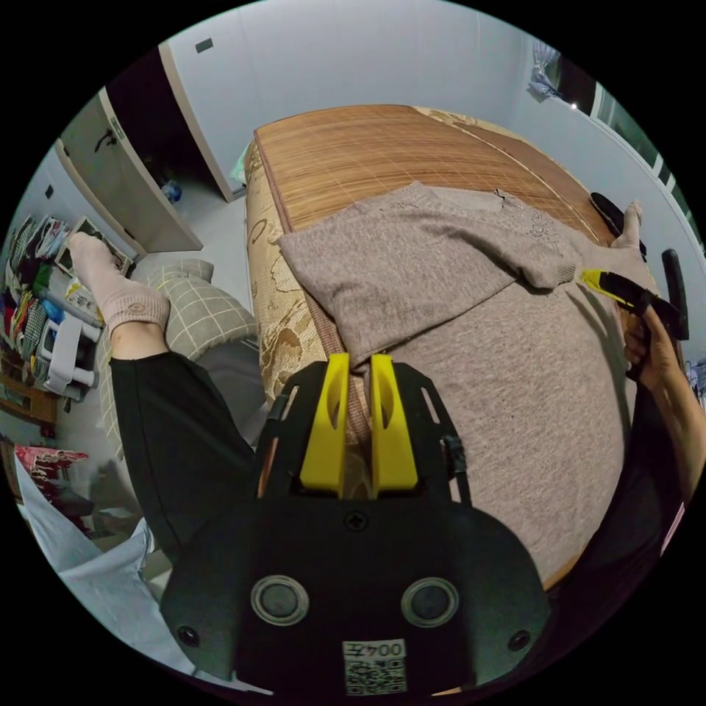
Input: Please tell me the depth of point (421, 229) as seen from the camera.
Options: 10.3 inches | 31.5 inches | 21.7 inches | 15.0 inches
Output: 10.3 inches
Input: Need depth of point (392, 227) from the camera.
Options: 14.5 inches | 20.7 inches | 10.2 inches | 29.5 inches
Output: 10.2 inches
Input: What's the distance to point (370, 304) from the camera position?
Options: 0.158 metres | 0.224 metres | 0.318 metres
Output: 0.224 metres
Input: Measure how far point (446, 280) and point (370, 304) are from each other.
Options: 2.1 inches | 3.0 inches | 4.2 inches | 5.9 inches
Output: 4.2 inches
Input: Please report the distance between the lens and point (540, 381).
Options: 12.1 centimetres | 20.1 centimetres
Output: 20.1 centimetres
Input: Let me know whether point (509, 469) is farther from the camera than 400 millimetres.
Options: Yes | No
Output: No
